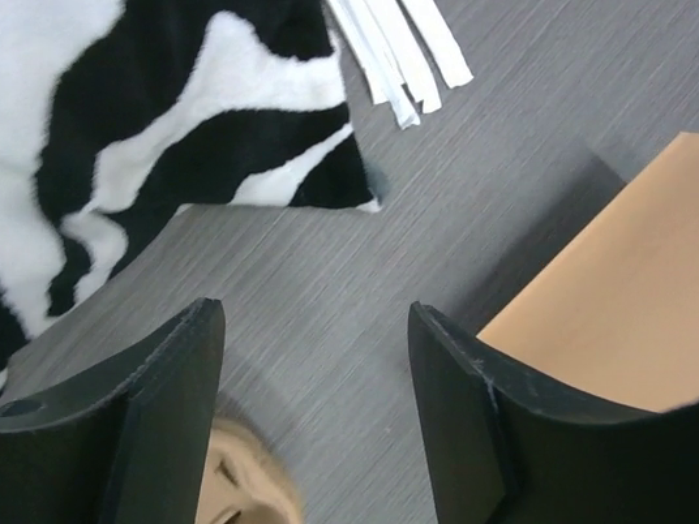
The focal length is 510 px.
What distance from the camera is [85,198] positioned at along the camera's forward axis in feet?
0.711

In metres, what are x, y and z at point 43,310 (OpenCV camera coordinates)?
(-0.155, 0.025, 0.251)

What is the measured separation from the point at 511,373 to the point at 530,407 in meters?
0.021

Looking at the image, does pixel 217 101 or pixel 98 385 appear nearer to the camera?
pixel 98 385

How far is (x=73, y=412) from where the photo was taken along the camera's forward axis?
68mm

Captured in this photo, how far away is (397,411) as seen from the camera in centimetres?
36.8

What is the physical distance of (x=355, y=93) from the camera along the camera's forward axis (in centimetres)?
34.3

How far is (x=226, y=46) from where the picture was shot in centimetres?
23.2

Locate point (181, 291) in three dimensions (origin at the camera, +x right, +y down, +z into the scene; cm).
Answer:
(-11.1, 1.9, 33.3)

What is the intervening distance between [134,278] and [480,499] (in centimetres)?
29.2

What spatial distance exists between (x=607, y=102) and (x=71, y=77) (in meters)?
0.354

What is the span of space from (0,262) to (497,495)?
0.687 feet

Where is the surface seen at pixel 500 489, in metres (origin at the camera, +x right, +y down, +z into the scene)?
(0.022, 0.033, 0.075)

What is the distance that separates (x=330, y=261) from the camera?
0.350 m

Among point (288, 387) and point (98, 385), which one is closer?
point (98, 385)

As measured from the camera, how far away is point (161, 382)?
0.089 meters

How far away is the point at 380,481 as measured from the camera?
0.370m

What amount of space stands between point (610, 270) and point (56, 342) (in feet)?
1.109

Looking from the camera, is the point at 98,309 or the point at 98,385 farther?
the point at 98,309

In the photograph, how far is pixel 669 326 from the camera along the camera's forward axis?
251 millimetres

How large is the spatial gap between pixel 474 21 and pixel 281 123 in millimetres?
168

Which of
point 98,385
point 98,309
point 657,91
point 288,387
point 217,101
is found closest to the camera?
point 98,385

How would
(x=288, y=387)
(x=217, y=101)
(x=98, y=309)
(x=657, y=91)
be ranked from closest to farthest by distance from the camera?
1. (x=217, y=101)
2. (x=98, y=309)
3. (x=288, y=387)
4. (x=657, y=91)
